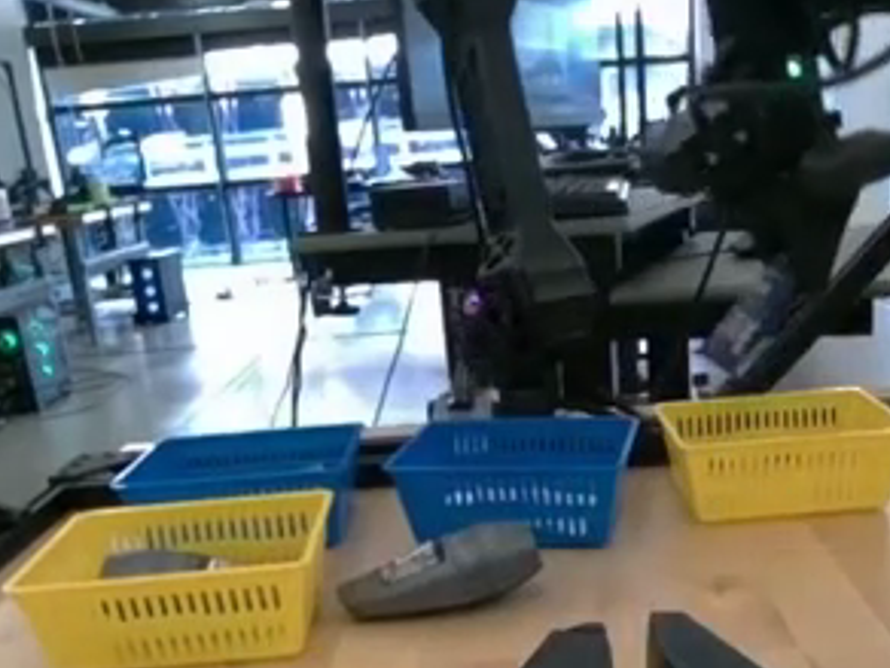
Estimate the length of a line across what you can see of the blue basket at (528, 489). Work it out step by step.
True size: about 14.0 cm
Edge pixels: (394, 481), (617, 481)
Apparent size = 617 - 394 = 223 px
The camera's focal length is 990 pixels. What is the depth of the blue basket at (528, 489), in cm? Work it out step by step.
Depth = focal length * true size / apparent size = 990 * 14.0 / 223 = 62.2 cm
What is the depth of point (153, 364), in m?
4.008
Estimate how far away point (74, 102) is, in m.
4.216
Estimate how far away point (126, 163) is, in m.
4.264
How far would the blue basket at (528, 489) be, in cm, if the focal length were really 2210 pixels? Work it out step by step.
Depth = focal length * true size / apparent size = 2210 * 14.0 / 223 = 138.7 cm
